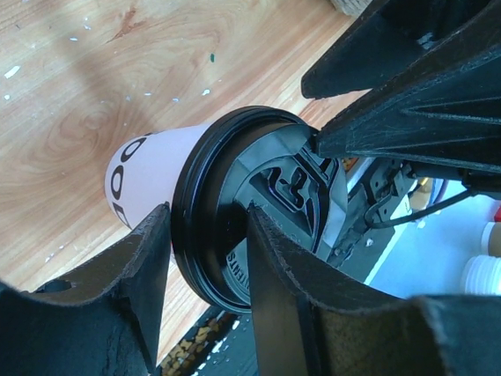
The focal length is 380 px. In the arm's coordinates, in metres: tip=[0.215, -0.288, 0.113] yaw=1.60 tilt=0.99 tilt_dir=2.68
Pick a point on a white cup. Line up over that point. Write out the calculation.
White cup: pixel (149, 159)
Going straight down, the gripper lands at: (208, 212)
Error right in the picture ≈ 0.001 m
Error up in the picture ≈ 0.019 m
Picture right, in the arm's axes = (cos(yaw), sin(yaw)) = (cos(1.60), sin(1.60)) = (-0.029, 1.000)
Picture up, in the arm's axes = (-sin(yaw), cos(yaw)) = (-1.000, -0.029)
Move = error right × picture right + error up × picture up = 0.001 × (-0.029, 1.000) + 0.019 × (-1.000, -0.029) = (-0.019, 0.000) m
New position = tip + move = (0.215, -0.288) + (-0.019, 0.000) = (0.196, -0.288) m
Distance to move = √((-0.019)² + 0.000²) = 0.019 m
Lined up before moving (within 0.02 m)? 0.019 < 0.02, so yes
